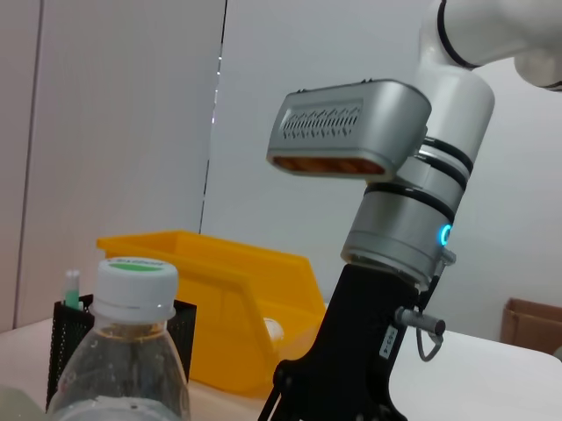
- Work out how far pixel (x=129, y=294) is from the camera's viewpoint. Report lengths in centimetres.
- Approx. 20.1 cm
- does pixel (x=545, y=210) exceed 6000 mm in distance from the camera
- No
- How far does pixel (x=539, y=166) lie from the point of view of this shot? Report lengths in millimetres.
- Approx. 2496 mm
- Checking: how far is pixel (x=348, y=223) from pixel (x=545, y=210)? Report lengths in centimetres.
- Approx. 197.8 cm
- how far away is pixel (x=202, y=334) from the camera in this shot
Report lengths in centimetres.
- Approx. 51.4 cm
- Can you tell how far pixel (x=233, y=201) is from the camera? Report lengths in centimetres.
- Approx. 95.1 cm
